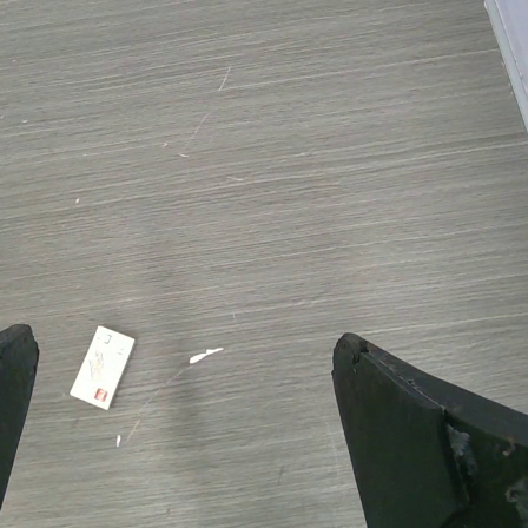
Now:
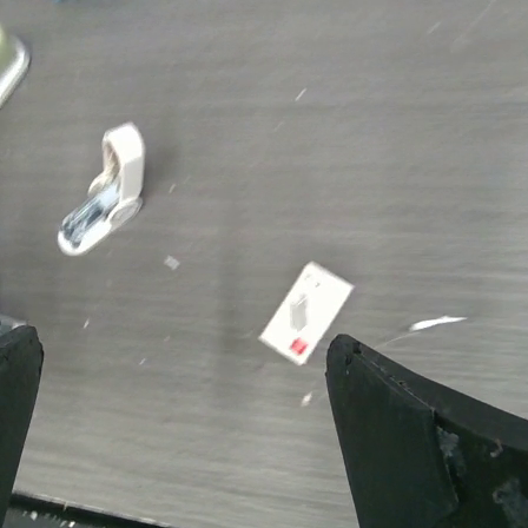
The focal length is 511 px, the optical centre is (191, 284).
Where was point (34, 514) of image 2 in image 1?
out of view
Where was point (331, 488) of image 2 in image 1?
[151, 512]
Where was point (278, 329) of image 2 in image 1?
[83, 385]
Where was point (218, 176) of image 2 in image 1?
[20, 271]
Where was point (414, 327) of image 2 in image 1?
[190, 361]
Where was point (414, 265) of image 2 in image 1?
[180, 315]
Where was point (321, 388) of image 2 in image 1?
[127, 426]
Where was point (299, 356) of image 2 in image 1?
[104, 403]
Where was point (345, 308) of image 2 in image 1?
[133, 357]
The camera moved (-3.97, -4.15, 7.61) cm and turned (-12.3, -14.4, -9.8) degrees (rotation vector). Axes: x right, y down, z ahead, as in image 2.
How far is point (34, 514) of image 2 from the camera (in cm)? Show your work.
Same point in image 1: out of view, so can't triangulate
Depth by eye ~ 36.4 cm
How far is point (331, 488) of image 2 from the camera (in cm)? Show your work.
Same point in image 1: (151, 512)
Lens distortion: small
Without the rotation = (151, 512) rotated by (12.3, 14.4, 9.8) degrees = (252, 392)
Disparity in y = 392 - 488 = -96 px
Pixels from centre = 392 - 284 = 108 px
Depth = (focal length * move down - pixels from centre * move ahead) / disparity = (511 * (-4.15) - 108 * 7.61) / (-96) = (-2120.65 - 821.88) / (-96) = -2942.53 / (-96) = 30.7 cm
